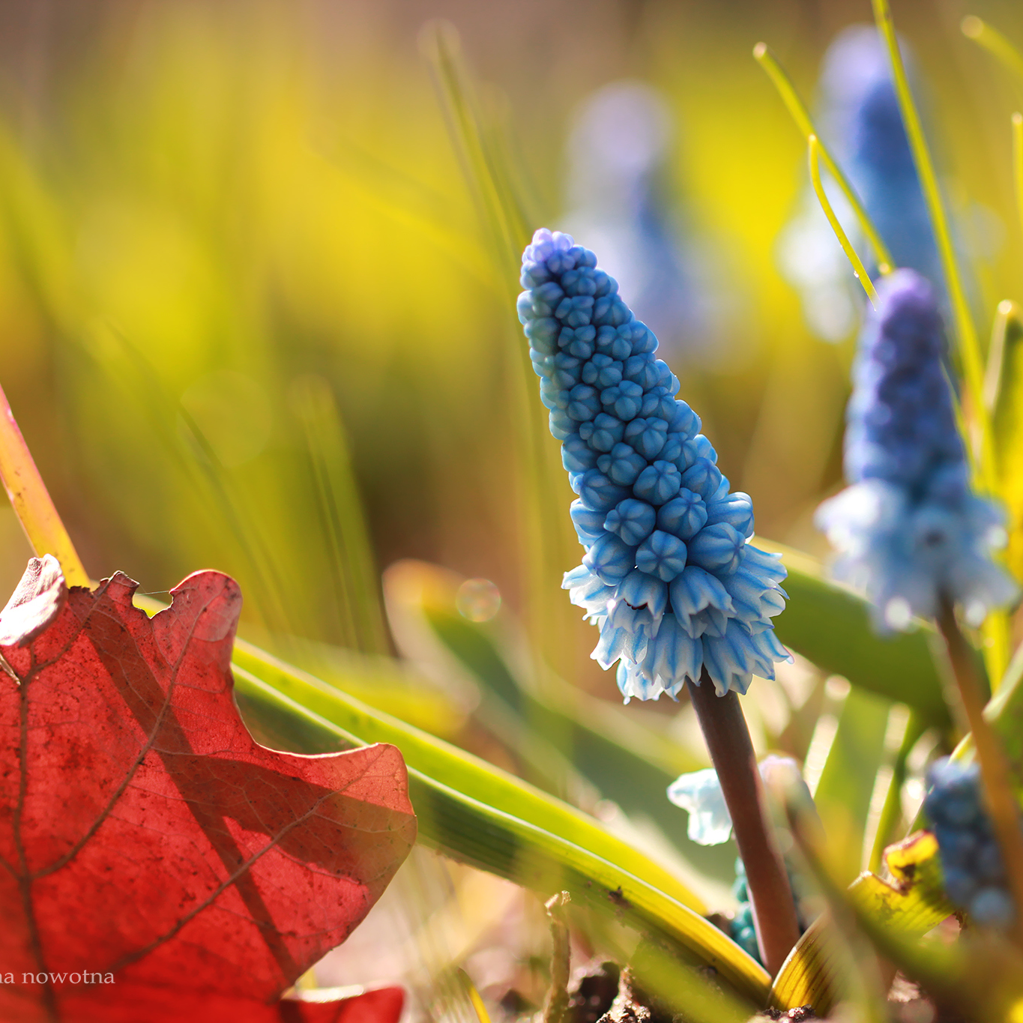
Of the brown flower stem at (1006, 815) and the broad green leaf at (496, 827), the more distant from the viewpoint is the broad green leaf.
The longest side of the blue floret at (642, 492) is approximately 3.8 centimeters.
The range from the camera to the blue floret at (642, 492) is 10.2 centimeters.
